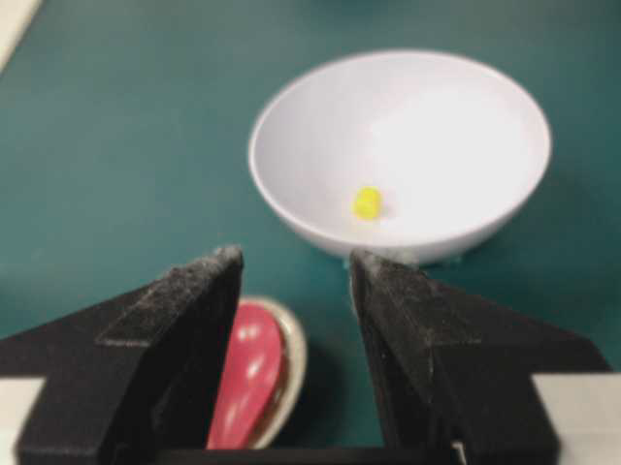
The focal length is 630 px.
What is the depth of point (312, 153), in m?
0.380
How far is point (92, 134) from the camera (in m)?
0.472
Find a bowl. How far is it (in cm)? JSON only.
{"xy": [400, 149], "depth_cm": 39.5}
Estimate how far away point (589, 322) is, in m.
0.321
